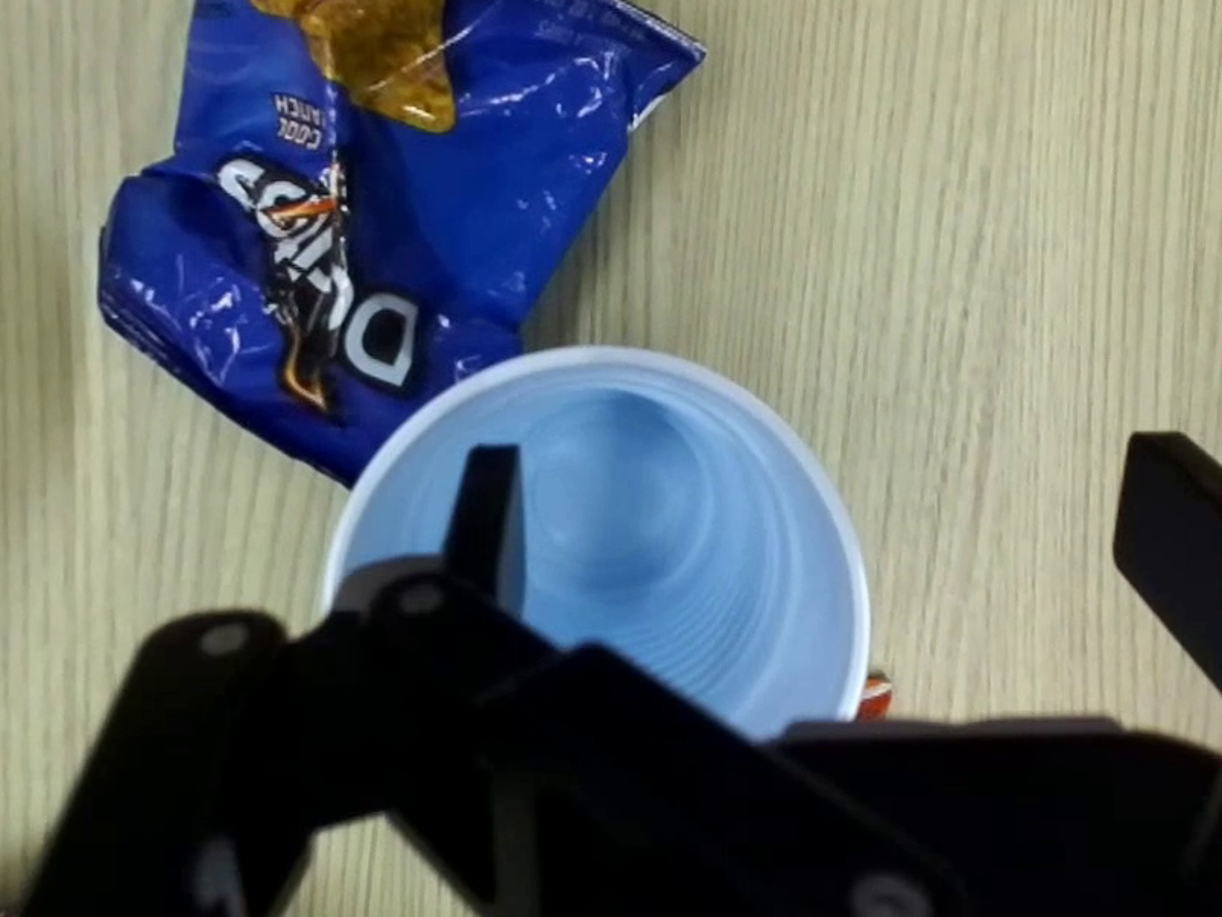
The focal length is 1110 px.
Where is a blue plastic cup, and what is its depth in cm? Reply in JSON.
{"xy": [695, 546], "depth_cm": 29.1}
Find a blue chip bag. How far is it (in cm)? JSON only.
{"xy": [424, 78], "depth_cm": 25.5}
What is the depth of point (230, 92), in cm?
26.5
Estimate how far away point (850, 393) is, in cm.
30.6
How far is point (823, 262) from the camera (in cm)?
30.3
